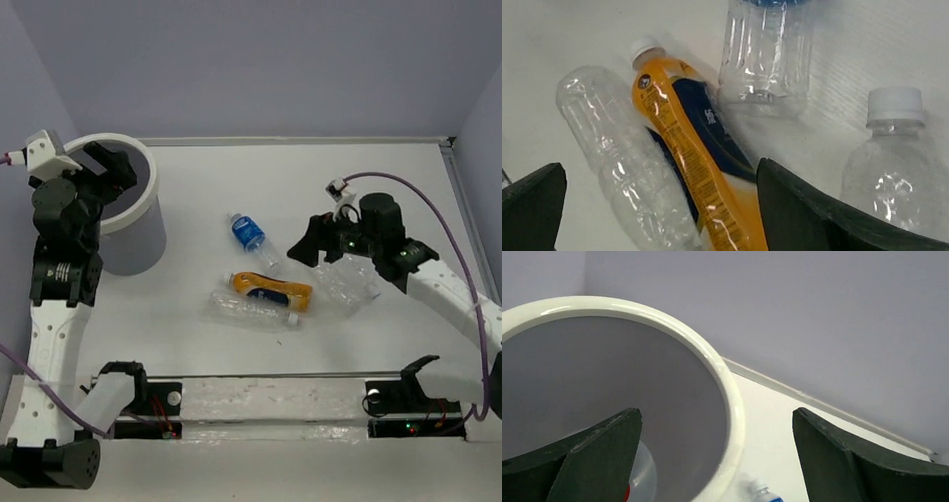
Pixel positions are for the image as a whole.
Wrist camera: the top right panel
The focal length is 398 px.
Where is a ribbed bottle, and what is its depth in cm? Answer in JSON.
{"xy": [622, 160], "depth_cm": 32.5}
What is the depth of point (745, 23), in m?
0.293
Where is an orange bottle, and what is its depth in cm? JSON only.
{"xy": [702, 175], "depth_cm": 27.6}
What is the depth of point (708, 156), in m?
0.279
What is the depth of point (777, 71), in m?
0.285
